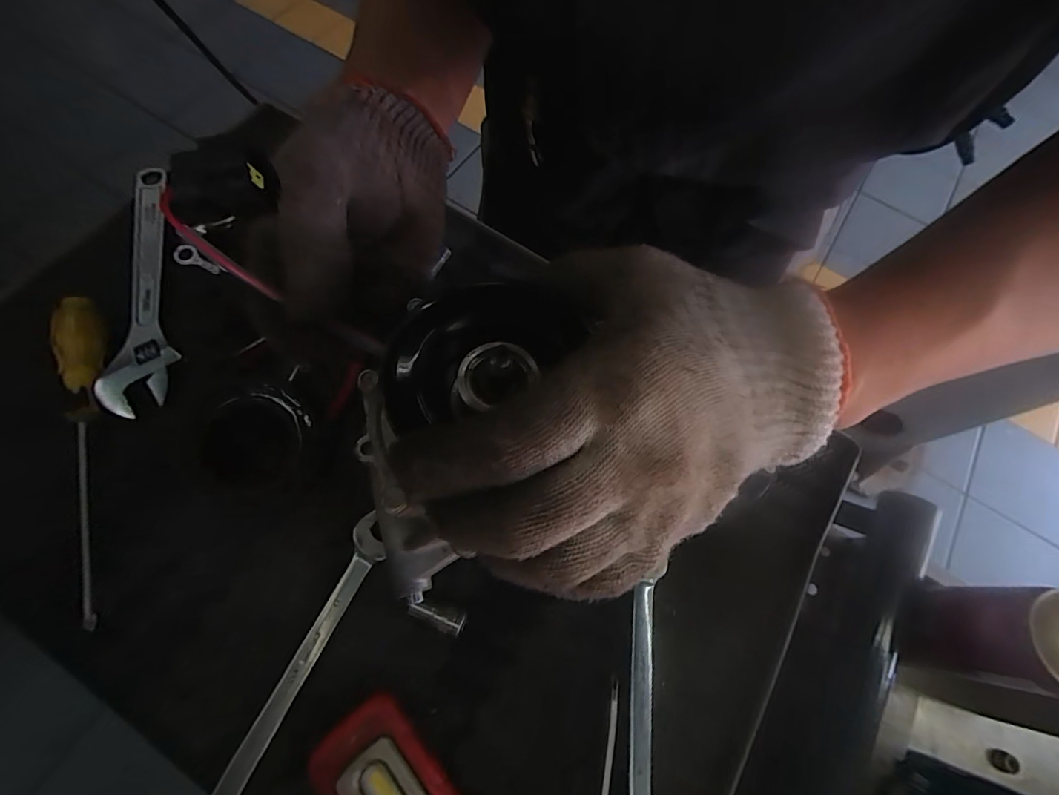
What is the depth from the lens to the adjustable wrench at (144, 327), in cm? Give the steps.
Edges: (164, 171), (114, 415)
Real span across the view ≈ 21.2 cm
Apparent span = √((164 − 114)² + (415 − 171)²) = 249 px
Focal length ≈ 460 px
Distance = focal length × real span ÷ apparent span = 460 × 21.2 ÷ 249 = 39.2 cm
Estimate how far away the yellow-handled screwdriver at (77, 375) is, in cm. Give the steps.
Edges: (83, 297), (83, 629)
Real span across the view ≈ 23.6 cm
Apparent span = 629 − 297 = 332 px
Distance = focal length × real span ÷ apparent span = 460 × 23.6 ÷ 332 = 32.7 cm
